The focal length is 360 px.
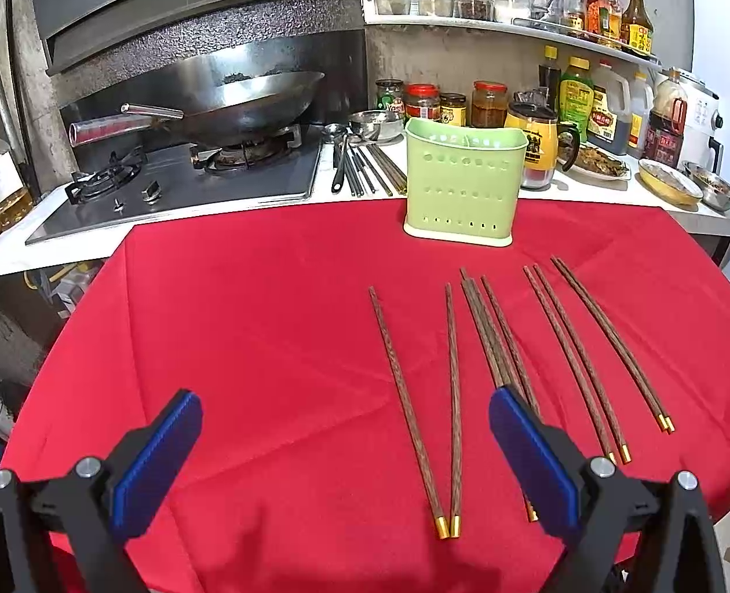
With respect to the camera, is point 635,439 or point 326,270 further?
point 326,270

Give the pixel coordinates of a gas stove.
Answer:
(159,183)

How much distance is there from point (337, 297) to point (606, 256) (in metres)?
0.365

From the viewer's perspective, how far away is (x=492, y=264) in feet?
1.317

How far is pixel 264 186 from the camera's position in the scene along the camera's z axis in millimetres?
568

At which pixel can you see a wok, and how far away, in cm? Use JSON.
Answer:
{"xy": [241, 108], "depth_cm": 49.6}

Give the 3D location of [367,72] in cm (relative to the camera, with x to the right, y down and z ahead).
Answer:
(1.4, -54.8, 75.1)

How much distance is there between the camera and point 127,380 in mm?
290

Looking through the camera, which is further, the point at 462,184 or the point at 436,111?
the point at 436,111

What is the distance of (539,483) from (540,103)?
93.9 cm

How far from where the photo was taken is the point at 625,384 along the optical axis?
265 mm

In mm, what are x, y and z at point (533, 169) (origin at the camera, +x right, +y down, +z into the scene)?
(282, -208, 518)

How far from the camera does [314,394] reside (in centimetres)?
28.4

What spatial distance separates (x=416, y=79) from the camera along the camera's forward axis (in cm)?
76.7

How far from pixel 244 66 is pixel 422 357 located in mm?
822

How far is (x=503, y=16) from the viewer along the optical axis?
56.8cm

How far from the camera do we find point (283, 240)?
45.2cm

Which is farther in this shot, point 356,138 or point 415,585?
point 356,138

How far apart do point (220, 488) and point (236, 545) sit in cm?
4.7

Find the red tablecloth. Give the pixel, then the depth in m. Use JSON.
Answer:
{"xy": [259, 310], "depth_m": 0.358}

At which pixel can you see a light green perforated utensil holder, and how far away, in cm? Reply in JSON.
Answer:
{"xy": [463, 185], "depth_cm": 38.6}
